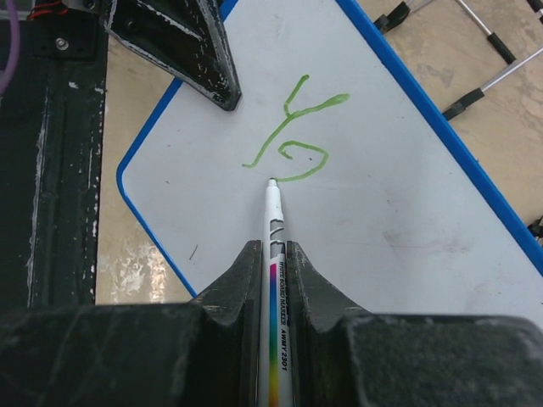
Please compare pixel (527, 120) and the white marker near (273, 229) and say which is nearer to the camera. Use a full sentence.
Pixel (527, 120) and the white marker near (273, 229) differ in depth, and the closer of them is the white marker near (273, 229).
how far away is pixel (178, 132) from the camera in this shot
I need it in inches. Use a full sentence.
In camera coordinates, pixel (178, 132) has a depth of 8.2 in.
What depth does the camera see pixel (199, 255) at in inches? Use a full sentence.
Relative to the camera, pixel (199, 255) sits at a depth of 9.2 in.
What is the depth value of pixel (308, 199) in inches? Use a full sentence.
The depth of pixel (308, 199) is 7.0 in.
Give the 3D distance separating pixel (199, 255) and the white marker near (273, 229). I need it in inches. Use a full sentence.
Measured point to point, pixel (199, 255) and the white marker near (273, 229) are 4.3 in apart.
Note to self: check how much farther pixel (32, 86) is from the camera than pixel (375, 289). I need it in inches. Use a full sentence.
Along the optical axis, pixel (32, 86) is offset behind pixel (375, 289) by 8.2 in.
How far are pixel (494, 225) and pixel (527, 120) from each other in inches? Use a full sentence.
The real-world distance between pixel (494, 225) and pixel (527, 120) is approximately 17.4 in.
